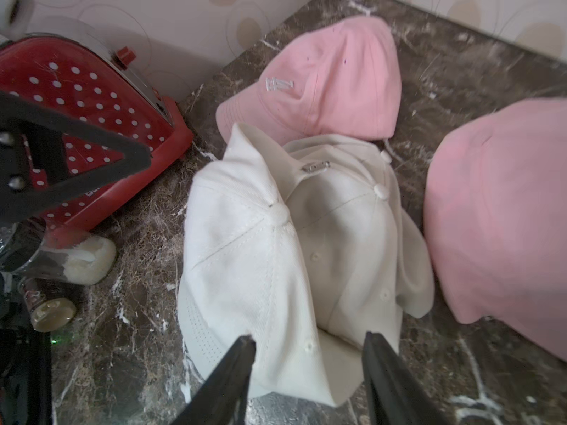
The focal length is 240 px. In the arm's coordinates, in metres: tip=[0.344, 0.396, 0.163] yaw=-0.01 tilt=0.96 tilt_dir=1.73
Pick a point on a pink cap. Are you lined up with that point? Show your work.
Pink cap: at (538, 193)
Spot straight below the gripper: (335, 345)
Offset right in the image ≈ 0.137 m
Offset up in the image ≈ 0.082 m
Image right, in the arm's axes = (cos(yaw), sin(yaw)) = (cos(-0.01), sin(-0.01)) = (1.000, -0.010)
Image up, in the arm's axes = (-sin(yaw), cos(yaw)) = (0.010, 1.000)
Move = offset right × image right + offset up × image up = 0.137 × (1.000, -0.010) + 0.082 × (0.010, 1.000) = (0.138, 0.081) m
New position = tip + move = (0.344, 0.396) + (0.138, 0.081) = (0.482, 0.477) m
Length of the move = √(0.138² + 0.081²) = 0.160 m
Lined up (within 0.02 m)? 0.160 ≥ 0.02, so no
